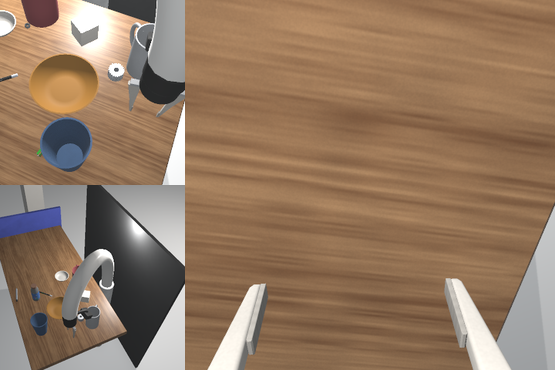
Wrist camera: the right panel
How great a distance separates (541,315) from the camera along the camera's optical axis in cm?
127.4

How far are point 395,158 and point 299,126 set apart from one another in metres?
0.037

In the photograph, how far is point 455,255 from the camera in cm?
18.1

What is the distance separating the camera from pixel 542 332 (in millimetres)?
1307

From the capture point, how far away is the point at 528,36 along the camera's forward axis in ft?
0.463

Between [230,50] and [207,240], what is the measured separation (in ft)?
0.250

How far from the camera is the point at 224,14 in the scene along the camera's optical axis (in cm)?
13.3

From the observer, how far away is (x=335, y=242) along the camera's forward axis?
175 millimetres

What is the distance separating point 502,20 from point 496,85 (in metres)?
0.021

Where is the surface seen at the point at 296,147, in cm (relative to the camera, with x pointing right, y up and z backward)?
(-2.6, 1.3, -15.5)

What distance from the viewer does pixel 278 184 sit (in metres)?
0.162

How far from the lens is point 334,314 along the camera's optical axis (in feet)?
0.633

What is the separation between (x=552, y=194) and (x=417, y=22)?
0.085 meters

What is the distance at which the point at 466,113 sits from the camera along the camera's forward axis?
15.2cm

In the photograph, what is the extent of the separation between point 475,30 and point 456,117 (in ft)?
0.096

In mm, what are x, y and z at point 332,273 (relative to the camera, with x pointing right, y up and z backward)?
(-16, -37, -182)

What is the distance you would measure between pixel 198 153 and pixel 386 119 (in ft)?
0.224

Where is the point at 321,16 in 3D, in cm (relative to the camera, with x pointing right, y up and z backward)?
(-1.5, 5.3, -13.5)
